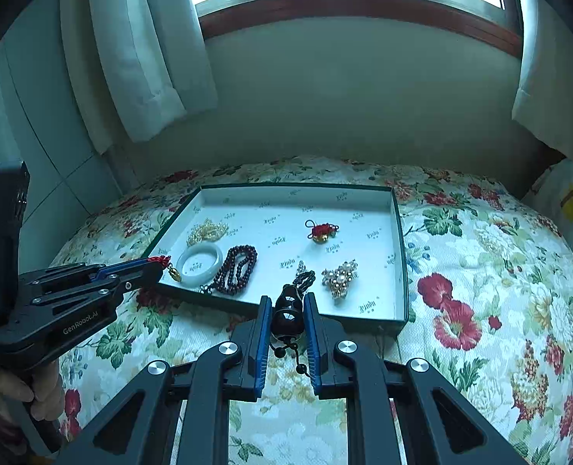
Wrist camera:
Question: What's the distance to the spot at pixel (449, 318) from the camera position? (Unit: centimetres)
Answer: 19.2 cm.

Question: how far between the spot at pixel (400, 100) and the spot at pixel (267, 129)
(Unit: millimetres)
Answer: 327 mm.

